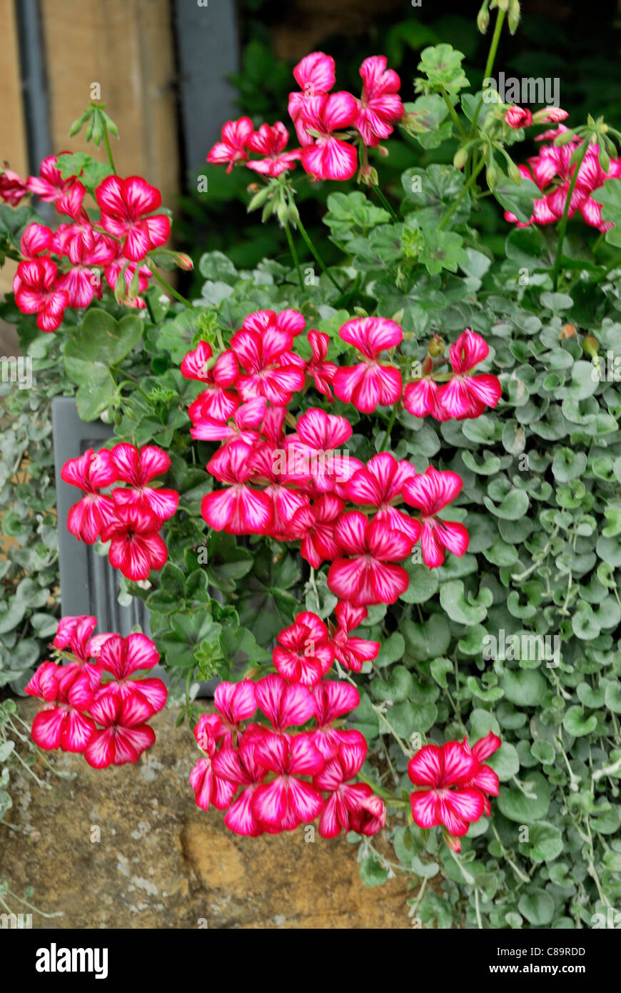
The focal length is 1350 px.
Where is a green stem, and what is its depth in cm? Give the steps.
Pixel: (567, 214)
Edges: (552, 288), (584, 141)
Size in pixels = sqrt((584 - 552)^2 + (288 - 141)^2) = 150 px
Real size ≈ 9.6 cm
Distance = focal length * real size / size in pixels = 1350 * 9.6 / 150 = 86.4 cm
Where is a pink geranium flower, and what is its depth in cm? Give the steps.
Pixel: (445, 789)
Edges: (437, 745), (457, 850)
Size in pixels = sqrt((457 - 437)^2 + (850 - 745)^2) = 107 px
Real size ≈ 6.1 cm
Distance = focal length * real size / size in pixels = 1350 * 6.1 / 107 = 77.0 cm
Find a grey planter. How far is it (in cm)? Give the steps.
Pixel: (81, 557)
Edges: (55, 399), (153, 674)
Size in pixels = sqrt((153 - 55)^2 + (674 - 399)^2) = 292 px
Real size ≈ 19.7 cm
Distance = focal length * real size / size in pixels = 1350 * 19.7 / 292 = 91.1 cm
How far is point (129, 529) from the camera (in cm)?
78.0
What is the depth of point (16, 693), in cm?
95.7
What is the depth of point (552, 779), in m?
0.856
